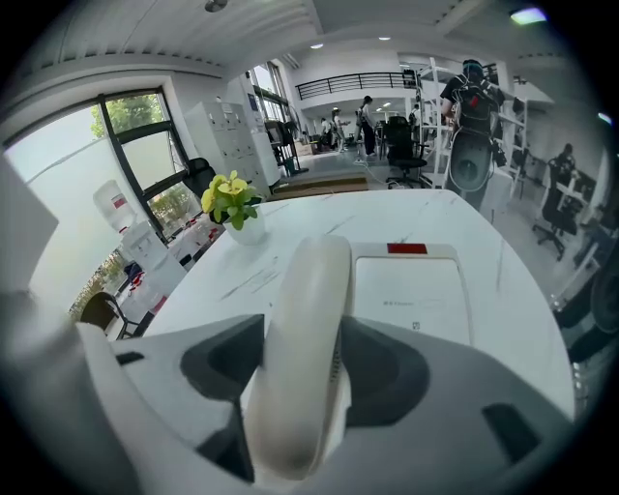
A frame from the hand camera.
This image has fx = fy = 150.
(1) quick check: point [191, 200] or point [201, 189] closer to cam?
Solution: Point [201, 189].
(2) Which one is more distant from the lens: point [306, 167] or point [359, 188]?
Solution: Point [306, 167].
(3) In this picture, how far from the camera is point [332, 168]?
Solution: 2.95 metres.
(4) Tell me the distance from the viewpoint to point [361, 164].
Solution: 2.84 metres.
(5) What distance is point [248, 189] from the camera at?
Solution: 0.27 metres.
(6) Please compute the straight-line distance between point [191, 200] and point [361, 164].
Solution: 3.38 metres.
